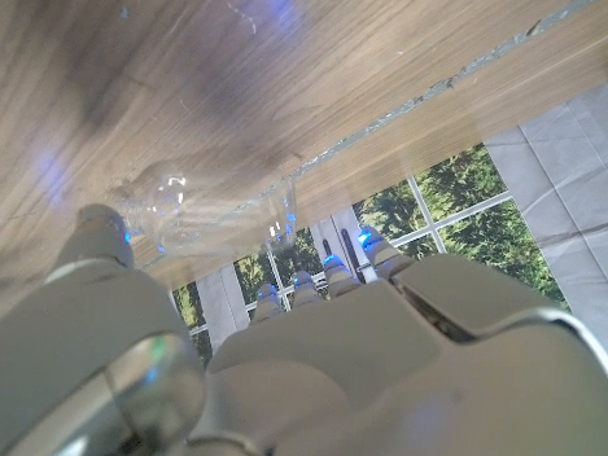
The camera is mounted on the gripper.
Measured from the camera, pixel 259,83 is 17.2 centimeters away.
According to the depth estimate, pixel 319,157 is 29.6 centimeters from the camera.
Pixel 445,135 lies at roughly 37.2 centimeters from the camera.
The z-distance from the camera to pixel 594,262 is 39.3 centimeters.
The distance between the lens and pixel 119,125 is 16.2 centimeters.
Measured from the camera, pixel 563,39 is 25.0 centimeters away.
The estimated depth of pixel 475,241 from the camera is 46.0 centimeters.
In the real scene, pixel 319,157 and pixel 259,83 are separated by 13.2 centimeters, point to point.
